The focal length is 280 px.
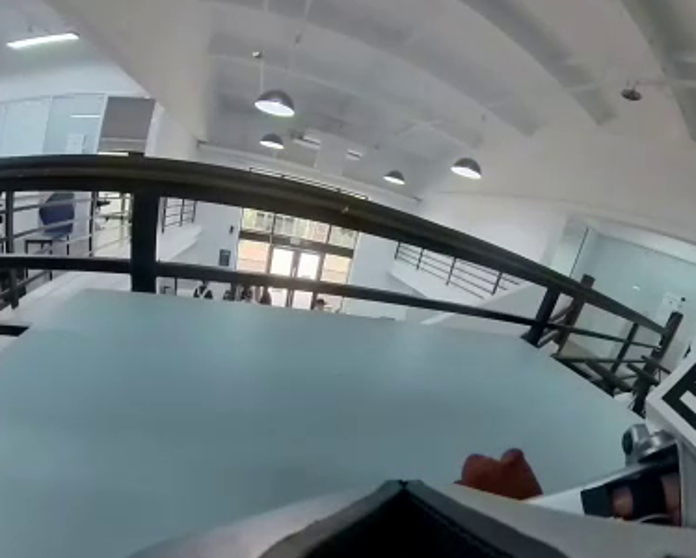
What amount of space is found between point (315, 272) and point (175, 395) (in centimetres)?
754.6

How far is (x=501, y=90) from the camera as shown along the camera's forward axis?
12.511 ft

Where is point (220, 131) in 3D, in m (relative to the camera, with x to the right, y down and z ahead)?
(-2.879, -3.370, 6.125)

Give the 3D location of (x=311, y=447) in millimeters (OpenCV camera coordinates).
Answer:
(-40, 158, 238)

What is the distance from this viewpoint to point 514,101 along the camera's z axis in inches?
153.73

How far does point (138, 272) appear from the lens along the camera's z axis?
1.961ft

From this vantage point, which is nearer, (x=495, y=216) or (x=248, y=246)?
(x=495, y=216)

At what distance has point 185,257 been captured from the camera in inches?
250.96

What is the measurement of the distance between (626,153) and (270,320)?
17.259ft

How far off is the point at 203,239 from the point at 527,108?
7032 millimetres

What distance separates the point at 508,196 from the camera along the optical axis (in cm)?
497.4

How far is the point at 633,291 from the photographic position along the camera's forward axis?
375.0 cm

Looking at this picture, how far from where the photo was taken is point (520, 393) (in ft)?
1.414

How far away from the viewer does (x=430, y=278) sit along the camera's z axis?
6408 mm

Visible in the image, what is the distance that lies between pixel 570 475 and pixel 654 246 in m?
6.361

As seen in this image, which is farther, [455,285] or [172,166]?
[455,285]

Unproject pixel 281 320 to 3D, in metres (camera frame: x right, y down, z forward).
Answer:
(-0.128, 0.078, 0.541)

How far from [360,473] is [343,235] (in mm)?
7627

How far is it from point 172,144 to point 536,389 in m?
6.514

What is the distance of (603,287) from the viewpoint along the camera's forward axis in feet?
14.019

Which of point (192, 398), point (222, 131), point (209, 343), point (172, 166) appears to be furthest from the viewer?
point (222, 131)

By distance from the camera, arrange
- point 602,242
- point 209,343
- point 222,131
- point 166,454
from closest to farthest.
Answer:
1. point 166,454
2. point 209,343
3. point 602,242
4. point 222,131

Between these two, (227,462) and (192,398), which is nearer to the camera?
(227,462)
